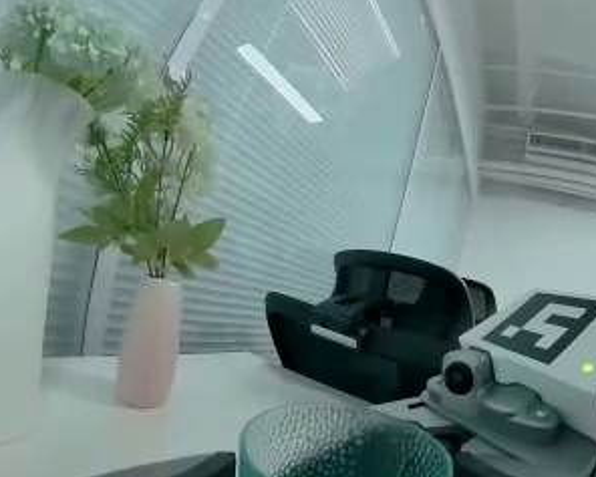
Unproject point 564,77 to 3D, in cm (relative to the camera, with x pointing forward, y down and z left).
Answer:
(215.2, -169.0, -235.5)

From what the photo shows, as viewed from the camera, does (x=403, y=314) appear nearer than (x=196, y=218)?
Yes

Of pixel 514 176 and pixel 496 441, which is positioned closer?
pixel 496 441

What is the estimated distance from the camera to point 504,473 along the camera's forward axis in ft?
0.167

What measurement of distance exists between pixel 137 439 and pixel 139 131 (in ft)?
0.829

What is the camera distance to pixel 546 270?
266.1 centimetres

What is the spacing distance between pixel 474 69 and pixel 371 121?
2.023 meters

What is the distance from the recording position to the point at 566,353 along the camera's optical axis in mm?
88

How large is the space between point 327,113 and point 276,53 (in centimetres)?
22.9

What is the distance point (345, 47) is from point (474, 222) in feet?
10.157

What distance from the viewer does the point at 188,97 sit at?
0.271 m

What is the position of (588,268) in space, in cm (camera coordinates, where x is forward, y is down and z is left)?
(243.7, 14.7, -315.2)

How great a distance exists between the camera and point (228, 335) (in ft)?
2.072

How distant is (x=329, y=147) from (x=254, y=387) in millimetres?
685

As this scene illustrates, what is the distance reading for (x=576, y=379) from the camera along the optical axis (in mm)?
75

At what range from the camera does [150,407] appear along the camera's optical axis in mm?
257

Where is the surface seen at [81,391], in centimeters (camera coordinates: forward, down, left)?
(24.9, 13.6, 22.0)

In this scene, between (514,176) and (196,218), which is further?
(514,176)

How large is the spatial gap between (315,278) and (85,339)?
61.0cm

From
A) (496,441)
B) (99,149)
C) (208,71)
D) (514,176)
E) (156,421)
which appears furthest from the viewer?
(514,176)

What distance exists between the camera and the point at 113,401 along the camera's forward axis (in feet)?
0.818

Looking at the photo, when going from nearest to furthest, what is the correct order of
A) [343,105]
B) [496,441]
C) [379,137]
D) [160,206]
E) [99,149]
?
[496,441], [99,149], [160,206], [343,105], [379,137]

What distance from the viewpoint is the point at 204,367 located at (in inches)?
16.67
